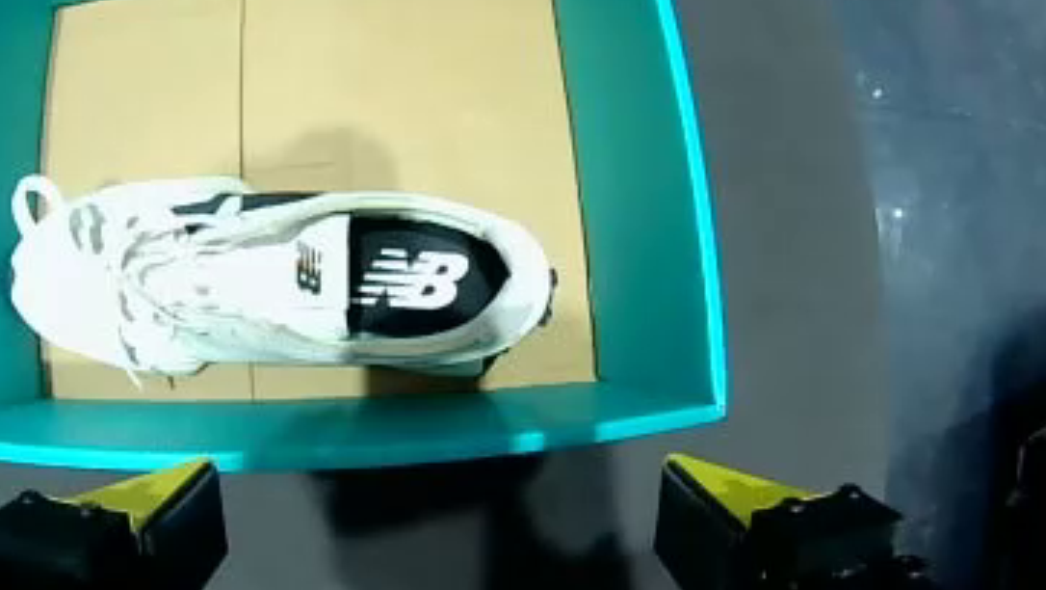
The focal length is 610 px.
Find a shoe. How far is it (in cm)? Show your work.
Position in the image: (148, 276)
Edges: (283, 195), (283, 362)
Apparent span = 362 - 195 = 167 px
Real span: about 7.4 cm
Distance = focal length * real span / apparent span = 610 * 7.4 / 167 = 27.0 cm
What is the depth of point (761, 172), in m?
0.410
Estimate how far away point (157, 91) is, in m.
0.356
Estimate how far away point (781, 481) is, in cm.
38.1
